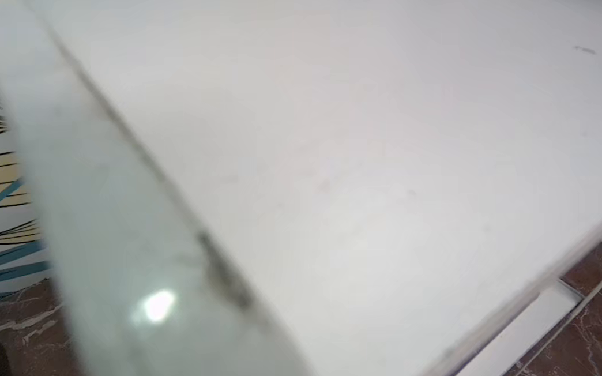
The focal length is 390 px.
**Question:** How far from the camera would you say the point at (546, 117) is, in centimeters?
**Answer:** 9.5 centimeters or so.

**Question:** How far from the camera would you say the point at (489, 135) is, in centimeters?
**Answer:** 8.5 centimeters or so.

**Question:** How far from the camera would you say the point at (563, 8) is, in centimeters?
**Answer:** 16.2 centimeters or so.

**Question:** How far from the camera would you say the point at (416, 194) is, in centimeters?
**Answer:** 6.7 centimeters or so.

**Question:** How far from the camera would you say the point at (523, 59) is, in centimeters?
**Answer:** 11.9 centimeters or so.

